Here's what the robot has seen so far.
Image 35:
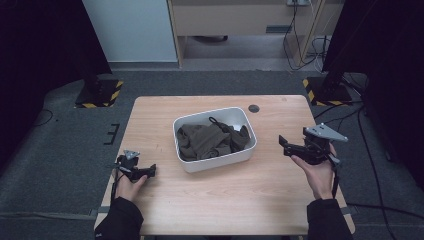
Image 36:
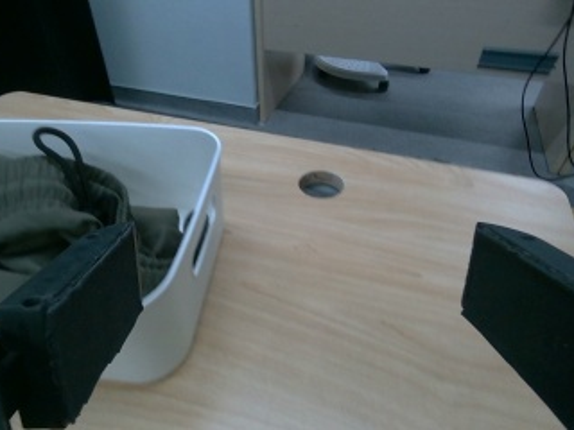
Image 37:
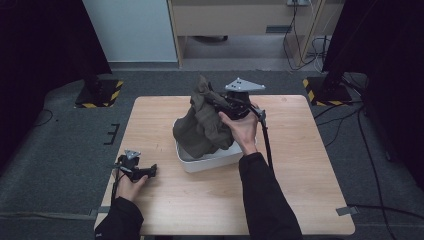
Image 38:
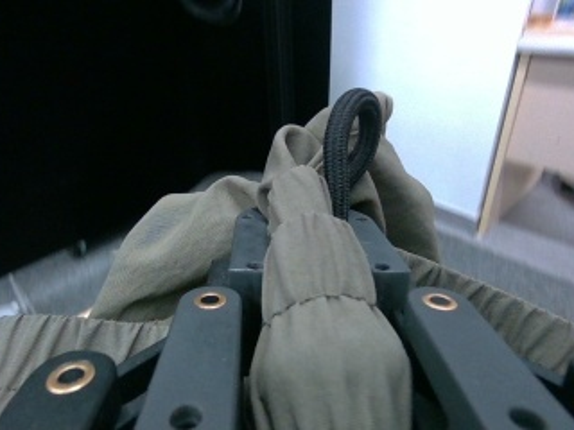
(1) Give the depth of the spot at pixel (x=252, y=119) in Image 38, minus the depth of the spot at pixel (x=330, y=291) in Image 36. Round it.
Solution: 53in
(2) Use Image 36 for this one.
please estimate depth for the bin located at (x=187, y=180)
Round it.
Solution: 15in
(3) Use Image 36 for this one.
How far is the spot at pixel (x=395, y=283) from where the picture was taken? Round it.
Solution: 13in
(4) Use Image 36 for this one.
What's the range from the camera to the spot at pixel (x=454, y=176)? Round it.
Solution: 18in
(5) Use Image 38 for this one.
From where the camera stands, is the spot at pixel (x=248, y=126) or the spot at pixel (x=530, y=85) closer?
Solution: the spot at pixel (x=530, y=85)
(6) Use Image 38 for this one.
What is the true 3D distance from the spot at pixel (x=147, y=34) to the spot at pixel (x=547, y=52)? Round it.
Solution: 48in
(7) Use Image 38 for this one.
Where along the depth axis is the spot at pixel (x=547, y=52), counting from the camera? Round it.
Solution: 46in
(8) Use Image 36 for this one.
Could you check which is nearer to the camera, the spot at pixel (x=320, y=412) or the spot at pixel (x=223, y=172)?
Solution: the spot at pixel (x=320, y=412)
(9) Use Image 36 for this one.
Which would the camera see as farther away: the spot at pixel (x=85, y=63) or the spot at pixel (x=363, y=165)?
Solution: the spot at pixel (x=85, y=63)
